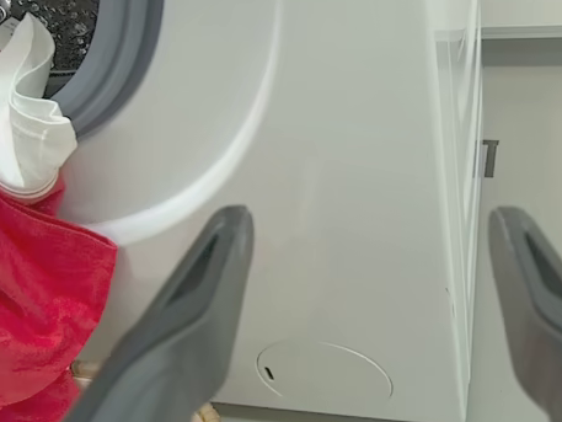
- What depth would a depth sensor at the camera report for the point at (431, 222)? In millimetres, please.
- 294 mm
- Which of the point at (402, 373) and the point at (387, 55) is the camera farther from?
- the point at (402, 373)
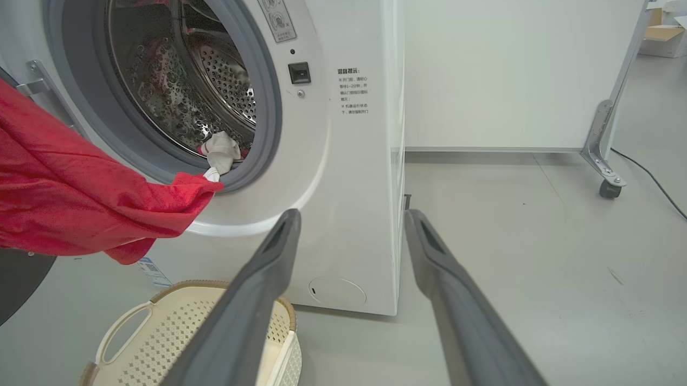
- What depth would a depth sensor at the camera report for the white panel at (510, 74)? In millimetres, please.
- 673 mm
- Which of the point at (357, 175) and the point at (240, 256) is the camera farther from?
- the point at (240, 256)
